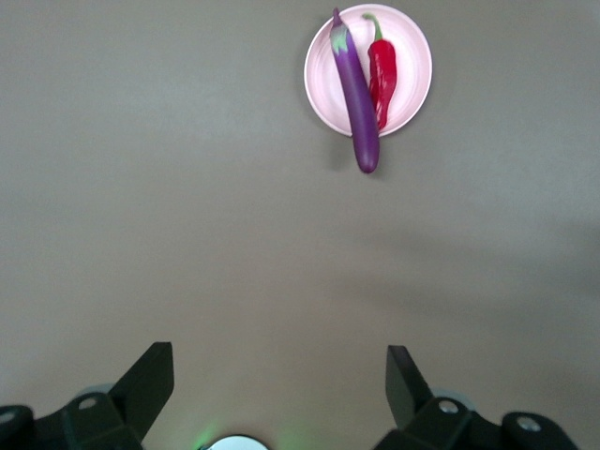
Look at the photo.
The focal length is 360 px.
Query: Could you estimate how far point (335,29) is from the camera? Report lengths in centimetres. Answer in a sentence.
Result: The estimated depth of point (335,29) from the camera is 54.6 cm.
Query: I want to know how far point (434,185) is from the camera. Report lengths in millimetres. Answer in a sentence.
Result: Along the camera's viewing axis, point (434,185) is 616 mm out.
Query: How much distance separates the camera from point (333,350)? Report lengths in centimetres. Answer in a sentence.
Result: In this image, the depth of point (333,350) is roughly 67.4 cm.
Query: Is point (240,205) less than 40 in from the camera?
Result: yes
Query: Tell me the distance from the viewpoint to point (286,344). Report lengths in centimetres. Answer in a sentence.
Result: From the lens, point (286,344) is about 67.7 cm away.
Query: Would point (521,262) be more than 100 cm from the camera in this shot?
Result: no
